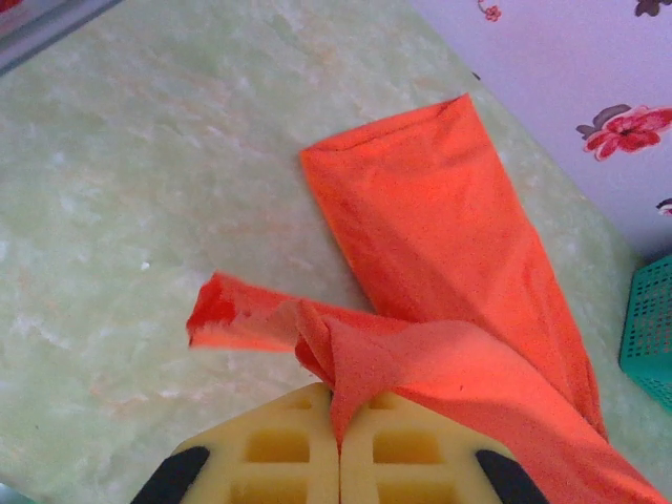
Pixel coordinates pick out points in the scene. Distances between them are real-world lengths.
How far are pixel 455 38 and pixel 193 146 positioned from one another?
43.4cm

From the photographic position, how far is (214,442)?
2.53 inches

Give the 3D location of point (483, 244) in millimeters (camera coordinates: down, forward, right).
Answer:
(-10, 535, 192)

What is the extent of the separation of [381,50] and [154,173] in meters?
0.349

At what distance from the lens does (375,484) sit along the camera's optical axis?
56 millimetres

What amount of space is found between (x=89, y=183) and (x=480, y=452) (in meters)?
0.380

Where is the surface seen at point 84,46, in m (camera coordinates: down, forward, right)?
(-0.187, 0.374, -0.230)

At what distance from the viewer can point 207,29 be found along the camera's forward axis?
0.436 metres

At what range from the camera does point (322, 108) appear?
0.483m

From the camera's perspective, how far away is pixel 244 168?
0.419 meters

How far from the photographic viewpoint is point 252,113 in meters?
0.438

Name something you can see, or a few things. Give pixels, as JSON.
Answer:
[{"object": "leg hem", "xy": [226, 312]}]

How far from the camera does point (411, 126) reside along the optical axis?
53.5 cm

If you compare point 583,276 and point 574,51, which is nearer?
point 574,51

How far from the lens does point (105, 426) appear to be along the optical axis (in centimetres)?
31.4

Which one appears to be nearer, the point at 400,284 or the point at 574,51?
the point at 400,284

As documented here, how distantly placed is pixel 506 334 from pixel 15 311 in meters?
0.494

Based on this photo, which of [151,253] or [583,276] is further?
[583,276]
